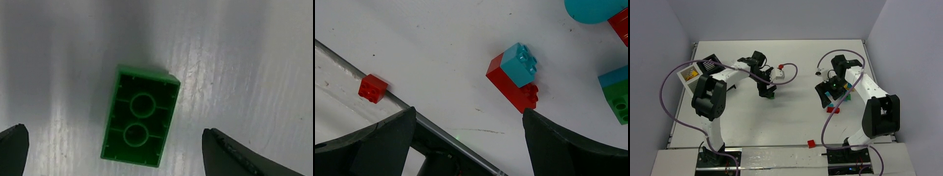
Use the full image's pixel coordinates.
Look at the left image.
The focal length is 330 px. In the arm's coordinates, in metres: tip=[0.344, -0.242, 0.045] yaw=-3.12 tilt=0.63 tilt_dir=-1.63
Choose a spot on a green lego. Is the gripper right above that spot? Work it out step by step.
Green lego: at (141, 115)
Where the gripper would land: (114, 121)
Error right in the image ≈ 0.014 m
Error up in the image ≈ 0.004 m
Image right, in the arm's axes = (cos(yaw), sin(yaw)) = (cos(-3.12), sin(-3.12)) = (-1.000, -0.022)
Image up, in the arm's axes = (-sin(yaw), cos(yaw)) = (0.022, -1.000)
Move = error right × image right + error up × image up = 0.014 × (-1.000, -0.022) + 0.004 × (0.022, -1.000) = (-0.014, -0.004) m
New position = tip + move = (0.344, -0.242) + (-0.014, -0.004) = (0.330, -0.246) m
Distance to move = √((-0.014)² + (-0.004)²) = 0.015 m
Lined up (within 0.02 m)? 0.015 < 0.02, so yes
